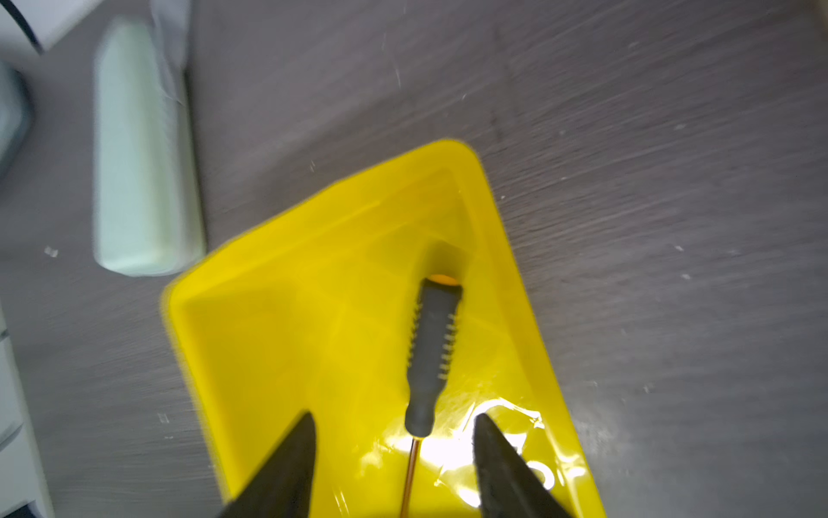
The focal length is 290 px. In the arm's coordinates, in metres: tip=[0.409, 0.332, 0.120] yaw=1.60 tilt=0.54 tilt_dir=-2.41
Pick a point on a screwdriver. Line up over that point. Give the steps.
Screwdriver: at (434, 350)
Where the gripper would land: (439, 355)
Gap right in the image ≈ -0.003 m
Gap up in the image ≈ 0.002 m
Image right, in the arm's axes = (cos(yaw), sin(yaw)) = (cos(1.60), sin(1.60)) = (-0.029, 1.000)
Image up, in the arm's axes = (-sin(yaw), cos(yaw)) = (-1.000, -0.029)
Move = gap right × image right + gap up × image up = -0.003 × (-0.029, 1.000) + 0.002 × (-1.000, -0.029) = (-0.002, -0.003) m
Goal = tip + move = (0.409, 0.332) + (-0.002, -0.003) = (0.407, 0.329) m
Length of the move = √((-0.002)² + (-0.003)²) = 0.004 m
Lined up before the move (within 0.02 m)? 0.004 < 0.02, so yes
